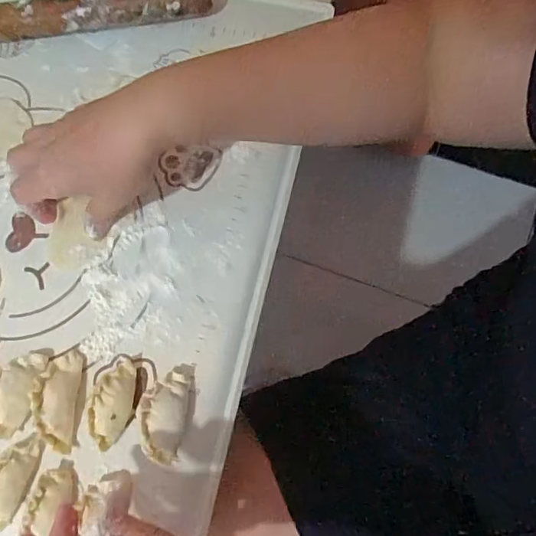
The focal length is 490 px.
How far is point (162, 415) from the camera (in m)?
0.331
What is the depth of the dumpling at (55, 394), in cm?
34.7
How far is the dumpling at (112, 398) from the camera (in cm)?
34.7
